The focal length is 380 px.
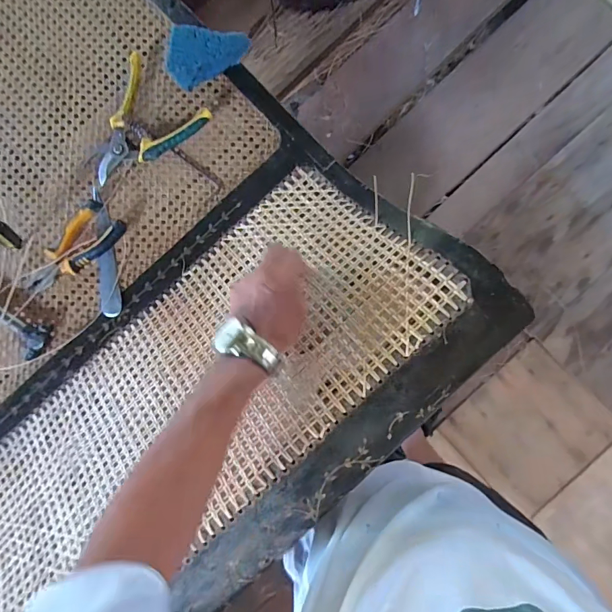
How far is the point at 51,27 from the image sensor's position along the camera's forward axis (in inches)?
22.05

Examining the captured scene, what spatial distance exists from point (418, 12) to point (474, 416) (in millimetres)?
1366

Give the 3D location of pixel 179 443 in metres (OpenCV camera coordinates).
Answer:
(-0.110, 0.120, 0.335)

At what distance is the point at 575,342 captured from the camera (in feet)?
3.90

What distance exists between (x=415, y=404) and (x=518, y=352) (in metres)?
0.97

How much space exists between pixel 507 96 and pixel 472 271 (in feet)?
4.18

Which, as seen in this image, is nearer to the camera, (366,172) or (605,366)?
(605,366)

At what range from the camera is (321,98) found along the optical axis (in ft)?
4.33

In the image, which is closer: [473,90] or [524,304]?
[524,304]

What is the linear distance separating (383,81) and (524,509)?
1445 mm

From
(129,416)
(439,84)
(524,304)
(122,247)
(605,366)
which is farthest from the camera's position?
(439,84)

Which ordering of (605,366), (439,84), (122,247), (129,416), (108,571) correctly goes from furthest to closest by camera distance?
(439,84)
(605,366)
(122,247)
(129,416)
(108,571)

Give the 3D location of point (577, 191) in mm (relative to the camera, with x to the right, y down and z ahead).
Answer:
(875, -371, 1239)

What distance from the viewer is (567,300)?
1.20 metres

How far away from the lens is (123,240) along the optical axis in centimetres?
54.7

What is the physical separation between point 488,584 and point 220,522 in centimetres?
25.7

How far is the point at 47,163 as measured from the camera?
0.56 meters

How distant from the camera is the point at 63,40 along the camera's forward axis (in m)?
0.56

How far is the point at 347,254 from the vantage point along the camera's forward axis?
0.49 metres

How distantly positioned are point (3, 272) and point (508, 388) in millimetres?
1280

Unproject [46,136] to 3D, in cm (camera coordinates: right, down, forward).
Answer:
(-37.4, -24.5, 55.5)

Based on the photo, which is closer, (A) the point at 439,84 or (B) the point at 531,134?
(B) the point at 531,134

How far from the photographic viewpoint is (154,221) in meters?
0.55
